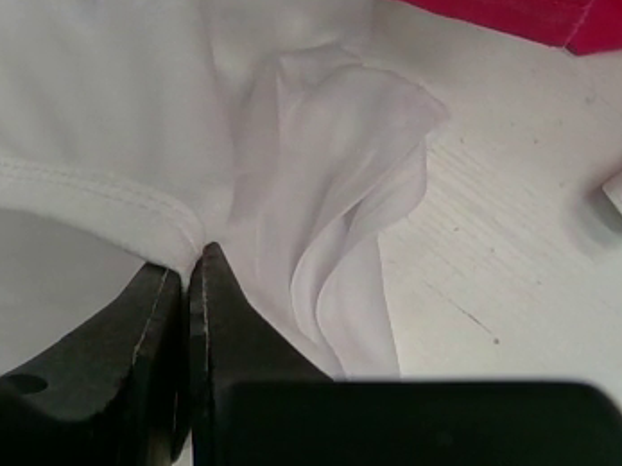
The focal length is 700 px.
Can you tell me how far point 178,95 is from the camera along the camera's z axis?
27.4 cm

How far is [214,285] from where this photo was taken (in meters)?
0.12

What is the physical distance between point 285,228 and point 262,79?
0.228 ft

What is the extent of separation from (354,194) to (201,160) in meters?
0.06

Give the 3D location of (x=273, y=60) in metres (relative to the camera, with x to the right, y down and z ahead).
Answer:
(-0.017, -0.077, 0.310)

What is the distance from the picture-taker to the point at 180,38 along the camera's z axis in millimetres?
280

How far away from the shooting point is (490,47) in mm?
357

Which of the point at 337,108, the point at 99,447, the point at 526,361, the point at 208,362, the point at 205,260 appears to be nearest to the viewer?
the point at 99,447

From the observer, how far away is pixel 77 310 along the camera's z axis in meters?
0.27

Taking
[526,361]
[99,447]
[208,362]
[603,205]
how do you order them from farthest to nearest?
[603,205], [526,361], [208,362], [99,447]

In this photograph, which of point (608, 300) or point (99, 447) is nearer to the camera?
point (99, 447)

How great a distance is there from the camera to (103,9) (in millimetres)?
284

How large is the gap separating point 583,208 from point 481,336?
0.08m

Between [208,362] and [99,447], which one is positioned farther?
[208,362]

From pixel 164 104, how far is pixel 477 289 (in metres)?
0.17

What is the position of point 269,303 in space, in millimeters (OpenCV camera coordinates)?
(-16, 27, 273)

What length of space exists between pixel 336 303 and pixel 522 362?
0.10 metres

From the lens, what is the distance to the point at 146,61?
10.97 inches

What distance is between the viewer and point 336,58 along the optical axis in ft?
1.04

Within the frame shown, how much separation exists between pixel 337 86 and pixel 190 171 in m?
0.08

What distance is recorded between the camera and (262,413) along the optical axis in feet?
0.11

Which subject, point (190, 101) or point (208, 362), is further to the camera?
point (190, 101)

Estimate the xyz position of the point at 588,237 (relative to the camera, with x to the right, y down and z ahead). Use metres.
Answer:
(0.130, 0.001, 0.352)
